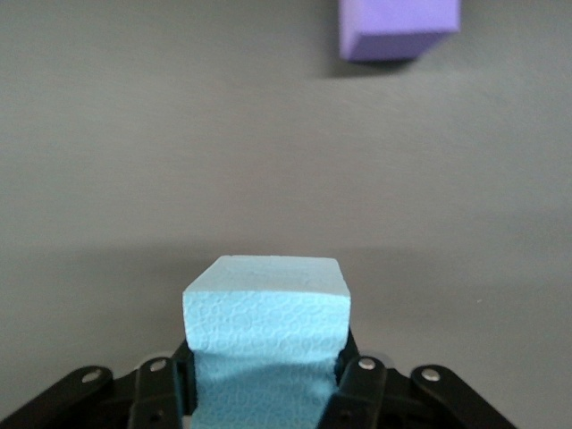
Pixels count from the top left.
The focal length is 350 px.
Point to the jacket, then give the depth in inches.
I don't see the jacket anywhere in the frame.

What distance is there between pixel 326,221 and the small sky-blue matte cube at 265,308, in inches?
In the real scene, pixel 326,221 and the small sky-blue matte cube at 265,308 are separated by 6.8 inches, point to point.

